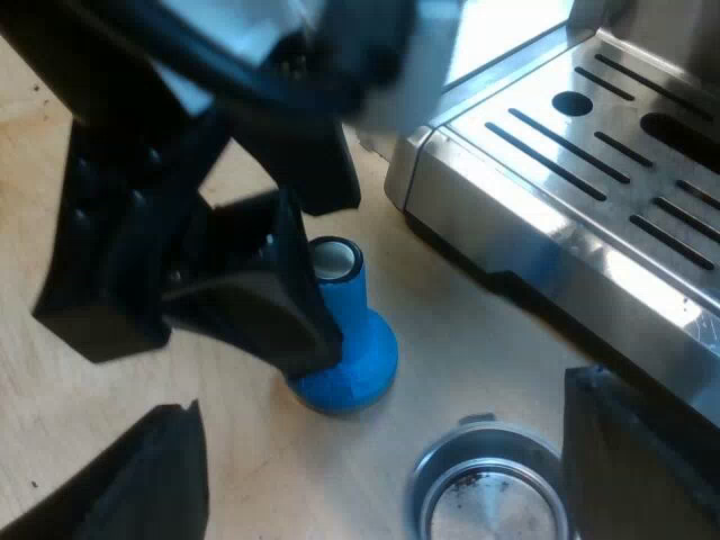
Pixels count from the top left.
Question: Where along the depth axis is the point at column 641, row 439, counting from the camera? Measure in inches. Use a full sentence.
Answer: The depth of the point at column 641, row 439 is 3.5 in.

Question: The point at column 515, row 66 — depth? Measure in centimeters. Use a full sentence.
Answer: In this image, the depth of the point at column 515, row 66 is roughly 34.6 cm.

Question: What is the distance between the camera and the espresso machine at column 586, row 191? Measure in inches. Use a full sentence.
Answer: The espresso machine at column 586, row 191 sits 11.2 in from the camera.

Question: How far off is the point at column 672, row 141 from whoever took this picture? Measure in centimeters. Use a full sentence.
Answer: The point at column 672, row 141 has a depth from the camera of 30.6 cm.

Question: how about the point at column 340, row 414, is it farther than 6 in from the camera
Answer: Yes.

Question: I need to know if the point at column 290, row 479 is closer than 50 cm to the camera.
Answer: Yes.

